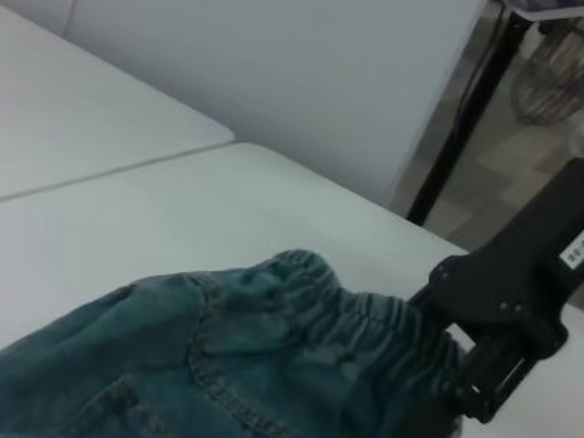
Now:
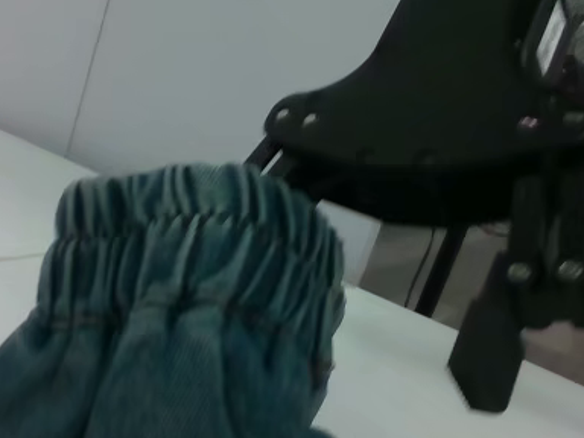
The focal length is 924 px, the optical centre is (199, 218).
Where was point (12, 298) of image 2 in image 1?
[23, 259]
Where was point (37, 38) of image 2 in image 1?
out of view
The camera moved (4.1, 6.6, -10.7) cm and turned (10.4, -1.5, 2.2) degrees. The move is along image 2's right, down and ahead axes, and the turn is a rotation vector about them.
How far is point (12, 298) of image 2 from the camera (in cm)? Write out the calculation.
In image 1: (23, 259)
Lens distortion: small
Without the rotation = (23, 259) rotated by (-10.4, 1.5, -2.2) degrees = (49, 436)
Parallax in y = 436 - 298 = 138 px
Pixels from centre = 436 - 218 = 218 px
Depth = (focal length * move down - pixels from centre * move ahead) / parallax = (924 * 6.6 - 218 * (-10.7)) / 138 = (6098.4 - (-2332.6)) / 138 = 8431 / 138 = 61.1 cm
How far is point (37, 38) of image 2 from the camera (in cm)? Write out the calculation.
In image 1: out of view, so can't triangulate
Estimated depth ~ 112.9 cm
